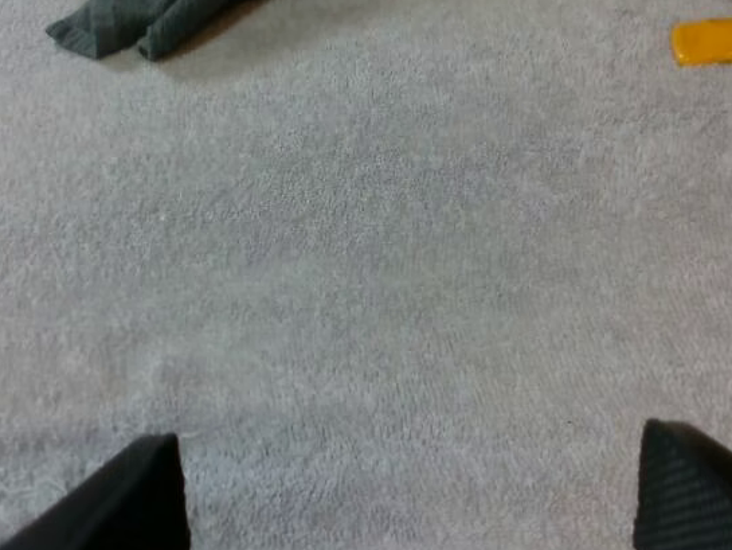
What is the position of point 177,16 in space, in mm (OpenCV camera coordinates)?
(-98, -135, 435)

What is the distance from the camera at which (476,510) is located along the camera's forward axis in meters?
0.268

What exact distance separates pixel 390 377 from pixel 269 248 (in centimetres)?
8.7

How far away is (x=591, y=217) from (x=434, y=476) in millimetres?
126

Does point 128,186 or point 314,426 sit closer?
point 314,426

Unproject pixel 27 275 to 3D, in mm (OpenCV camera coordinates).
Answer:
(-153, 0, 372)

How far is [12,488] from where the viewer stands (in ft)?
1.003

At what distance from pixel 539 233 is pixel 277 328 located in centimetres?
11.2

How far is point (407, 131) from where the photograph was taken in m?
0.382

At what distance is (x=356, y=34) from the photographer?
43.3 cm

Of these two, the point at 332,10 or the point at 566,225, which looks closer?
the point at 566,225

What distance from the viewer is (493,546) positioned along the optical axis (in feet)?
0.853

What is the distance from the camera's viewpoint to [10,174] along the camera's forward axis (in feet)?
1.367

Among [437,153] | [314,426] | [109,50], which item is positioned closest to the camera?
[314,426]

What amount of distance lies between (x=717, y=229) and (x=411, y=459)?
14.8cm

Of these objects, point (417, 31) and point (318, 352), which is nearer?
point (318, 352)

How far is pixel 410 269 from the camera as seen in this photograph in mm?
333

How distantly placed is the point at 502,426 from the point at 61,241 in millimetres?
223

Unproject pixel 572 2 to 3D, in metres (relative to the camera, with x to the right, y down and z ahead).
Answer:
(0.103, -0.136, 0.415)

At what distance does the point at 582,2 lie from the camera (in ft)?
1.357

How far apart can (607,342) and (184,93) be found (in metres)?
0.255

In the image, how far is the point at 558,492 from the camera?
0.266 m

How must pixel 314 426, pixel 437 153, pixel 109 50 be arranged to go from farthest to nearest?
pixel 109 50, pixel 437 153, pixel 314 426
